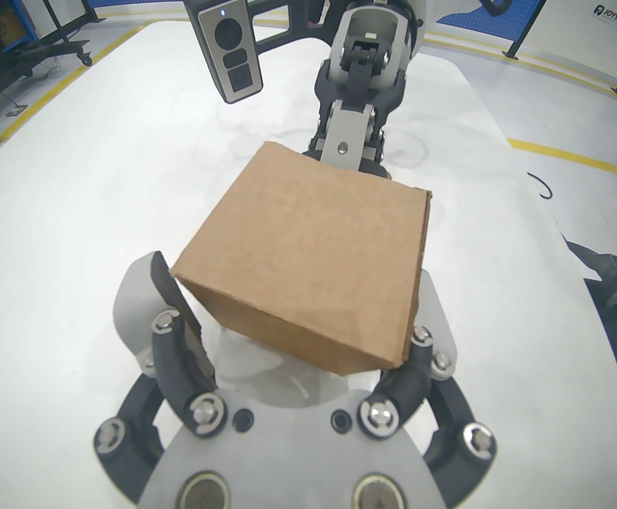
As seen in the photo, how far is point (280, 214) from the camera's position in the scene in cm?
9.5

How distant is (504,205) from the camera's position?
225 millimetres

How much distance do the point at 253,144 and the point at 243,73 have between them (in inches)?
3.15

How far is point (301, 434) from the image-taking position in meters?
0.06

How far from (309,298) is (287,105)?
0.29 metres

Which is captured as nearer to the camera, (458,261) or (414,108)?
(458,261)

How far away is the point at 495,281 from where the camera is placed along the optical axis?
18.0 centimetres

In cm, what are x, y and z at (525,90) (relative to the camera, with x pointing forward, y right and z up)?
(170.5, 190.8, 139.2)

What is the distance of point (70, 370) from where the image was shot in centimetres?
12.7

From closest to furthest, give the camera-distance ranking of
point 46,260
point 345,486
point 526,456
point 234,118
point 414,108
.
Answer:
point 345,486
point 526,456
point 46,260
point 234,118
point 414,108

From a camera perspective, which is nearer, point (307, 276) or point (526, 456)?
point (307, 276)

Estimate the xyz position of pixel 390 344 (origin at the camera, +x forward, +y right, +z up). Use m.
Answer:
(0.073, 0.031, -0.028)

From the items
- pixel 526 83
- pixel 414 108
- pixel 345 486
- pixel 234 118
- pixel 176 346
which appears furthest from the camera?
pixel 526 83

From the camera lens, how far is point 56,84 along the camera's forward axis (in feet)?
4.88

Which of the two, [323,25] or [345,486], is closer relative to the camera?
[345,486]

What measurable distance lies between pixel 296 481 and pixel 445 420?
5.4 cm

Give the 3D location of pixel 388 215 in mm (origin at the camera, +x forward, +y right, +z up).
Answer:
(98, 40, 19)

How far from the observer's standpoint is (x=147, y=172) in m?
0.21

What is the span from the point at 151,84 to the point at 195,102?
8.2cm

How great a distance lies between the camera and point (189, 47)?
35.0 centimetres

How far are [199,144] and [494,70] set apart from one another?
2.93 metres

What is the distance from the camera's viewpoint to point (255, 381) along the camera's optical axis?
0.13 meters

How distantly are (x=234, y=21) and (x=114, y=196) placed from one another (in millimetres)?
162
